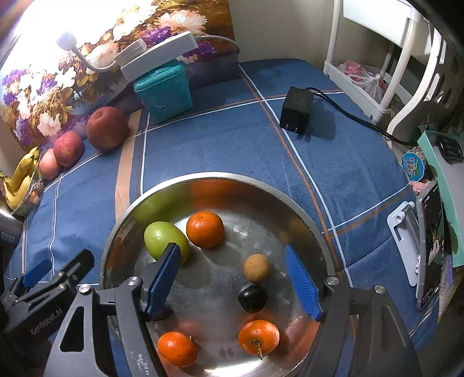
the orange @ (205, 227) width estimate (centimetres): 3.4
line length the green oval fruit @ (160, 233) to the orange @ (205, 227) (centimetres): 4.2
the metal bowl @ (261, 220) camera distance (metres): 0.173
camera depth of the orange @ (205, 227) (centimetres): 15.2
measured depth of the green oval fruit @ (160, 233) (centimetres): 14.8
